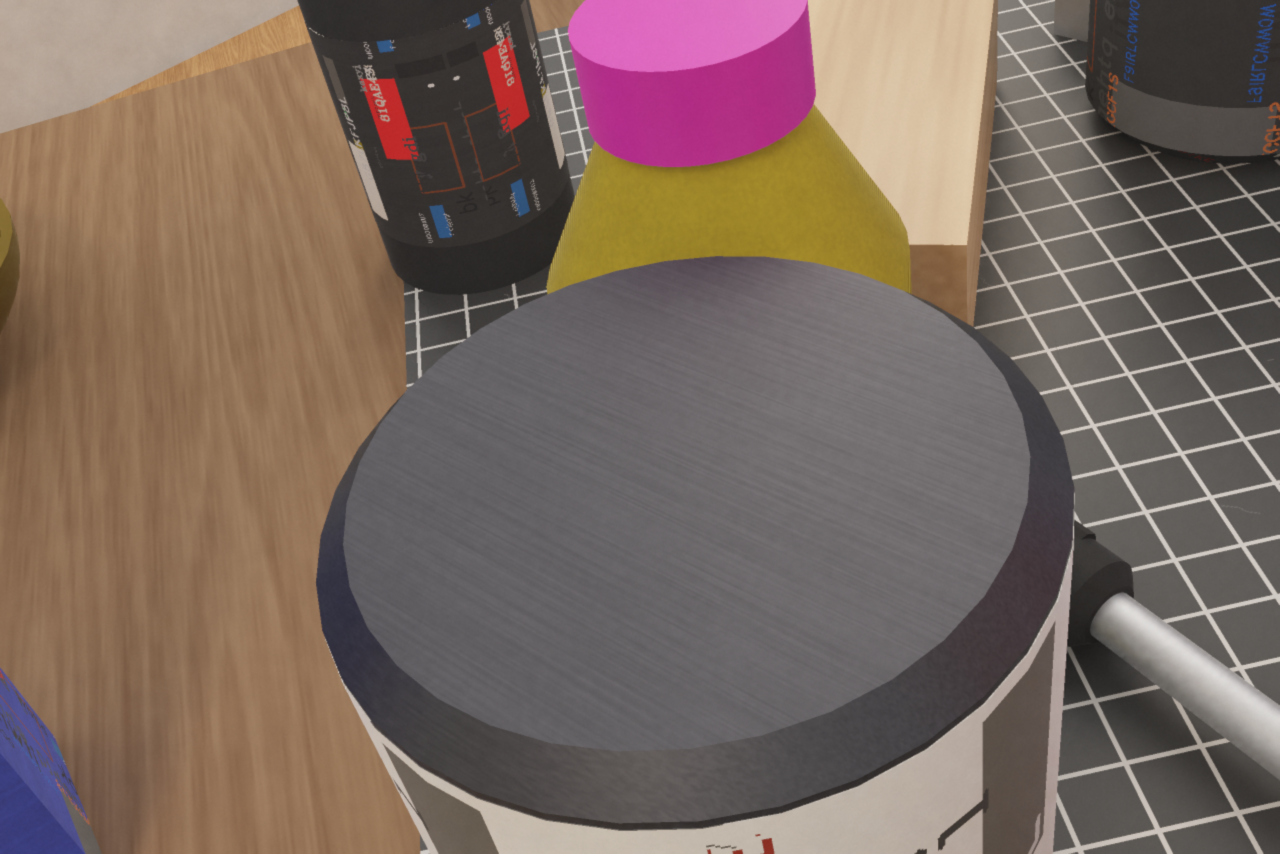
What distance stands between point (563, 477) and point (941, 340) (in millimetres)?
41

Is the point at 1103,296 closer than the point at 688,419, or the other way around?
the point at 688,419

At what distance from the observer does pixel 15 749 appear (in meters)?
0.220

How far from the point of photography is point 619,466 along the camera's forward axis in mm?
133

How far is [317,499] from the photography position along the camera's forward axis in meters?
0.303

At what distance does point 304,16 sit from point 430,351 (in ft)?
0.272

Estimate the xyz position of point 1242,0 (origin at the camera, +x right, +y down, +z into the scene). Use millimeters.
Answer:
(134, -95, 303)

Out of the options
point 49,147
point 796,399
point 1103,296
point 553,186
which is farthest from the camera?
point 49,147

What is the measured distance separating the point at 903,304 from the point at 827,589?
0.129ft

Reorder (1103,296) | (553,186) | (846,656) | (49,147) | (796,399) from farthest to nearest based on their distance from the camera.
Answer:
1. (49,147)
2. (553,186)
3. (1103,296)
4. (796,399)
5. (846,656)

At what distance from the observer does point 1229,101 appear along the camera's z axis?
1.048ft

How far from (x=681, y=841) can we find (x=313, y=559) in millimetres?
194

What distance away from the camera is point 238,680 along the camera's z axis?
0.879ft

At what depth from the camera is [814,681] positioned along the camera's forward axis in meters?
0.110

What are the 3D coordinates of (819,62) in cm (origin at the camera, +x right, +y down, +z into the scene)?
(4.4, -8.9, 33.4)

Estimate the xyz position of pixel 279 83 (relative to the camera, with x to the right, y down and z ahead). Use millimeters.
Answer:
(-121, -116, 460)

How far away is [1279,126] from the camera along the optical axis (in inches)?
12.65

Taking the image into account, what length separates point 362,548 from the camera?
13.0cm

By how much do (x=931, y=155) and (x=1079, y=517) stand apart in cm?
8.6

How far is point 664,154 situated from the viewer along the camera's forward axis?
167 mm

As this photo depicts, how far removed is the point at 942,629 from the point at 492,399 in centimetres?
5.5
